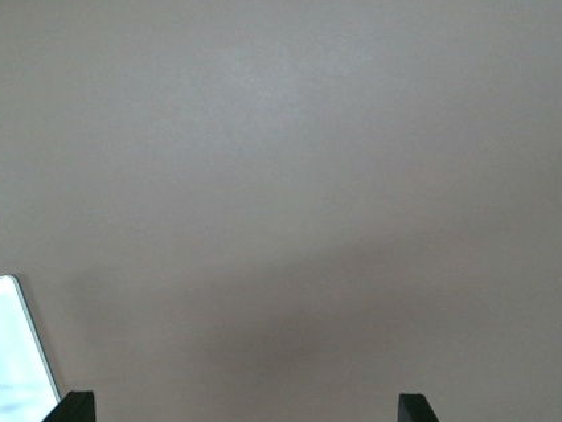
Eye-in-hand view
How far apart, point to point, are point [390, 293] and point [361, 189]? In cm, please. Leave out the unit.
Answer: 11.8
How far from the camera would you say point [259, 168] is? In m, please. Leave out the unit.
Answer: 0.552
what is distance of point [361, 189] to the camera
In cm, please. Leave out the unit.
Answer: 55.2
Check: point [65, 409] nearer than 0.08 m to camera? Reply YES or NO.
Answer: NO
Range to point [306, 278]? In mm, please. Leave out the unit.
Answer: 563
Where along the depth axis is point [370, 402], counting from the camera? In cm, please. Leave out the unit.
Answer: 57.6
